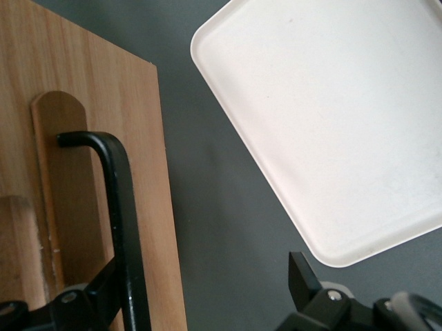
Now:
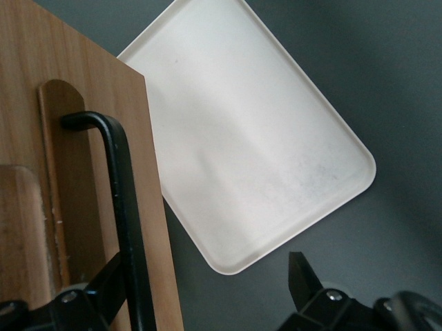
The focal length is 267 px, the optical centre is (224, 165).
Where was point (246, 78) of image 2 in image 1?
[381, 46]
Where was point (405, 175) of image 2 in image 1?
out of view
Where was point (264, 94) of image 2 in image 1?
[403, 67]
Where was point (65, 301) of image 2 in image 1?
on the gripper
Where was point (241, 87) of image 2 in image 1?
[373, 56]
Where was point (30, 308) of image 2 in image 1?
on the gripper
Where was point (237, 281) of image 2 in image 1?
[341, 273]
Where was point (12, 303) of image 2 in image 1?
on the gripper
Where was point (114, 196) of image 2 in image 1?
moved
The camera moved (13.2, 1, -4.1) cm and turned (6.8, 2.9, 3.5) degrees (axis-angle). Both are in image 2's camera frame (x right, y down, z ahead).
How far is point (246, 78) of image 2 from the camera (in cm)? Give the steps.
In image 1: (381, 46)
Lens distortion: small
Corrected for the turn = (381, 46) rotated by (-6.8, -2.9, -3.5) degrees = (351, 77)
Shift in x = 351 - 246 = 105 px
Pixels from centre = 351 - 224 = 127 px
Depth = (focal length * move right - pixels from centre * move ahead) / shift = (267 * 13.2 - 127 * (-4.1)) / 105 = (3524.4 - (-520.7)) / 105 = 4045.1 / 105 = 38.5 cm
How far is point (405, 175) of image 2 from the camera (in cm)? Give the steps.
In image 1: out of view, so can't triangulate
Estimated depth ≈ 33.0 cm
